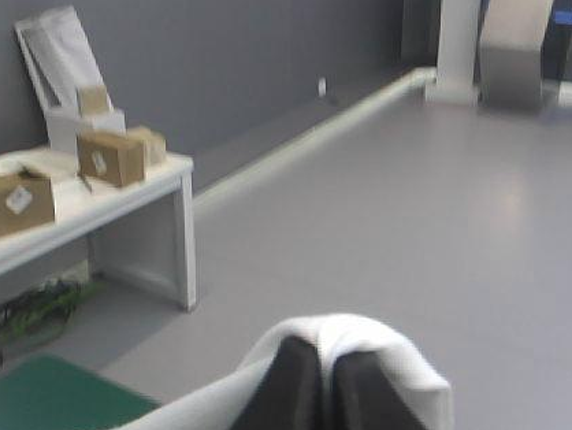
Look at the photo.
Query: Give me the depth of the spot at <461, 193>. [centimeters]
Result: 365.1 cm
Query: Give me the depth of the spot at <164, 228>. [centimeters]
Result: 258.2 cm
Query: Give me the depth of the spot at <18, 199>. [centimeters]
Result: 189.7 cm
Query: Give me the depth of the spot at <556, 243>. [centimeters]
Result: 309.3 cm
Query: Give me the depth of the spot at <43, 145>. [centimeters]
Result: 278.2 cm
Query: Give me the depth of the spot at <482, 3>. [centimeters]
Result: 508.4 cm
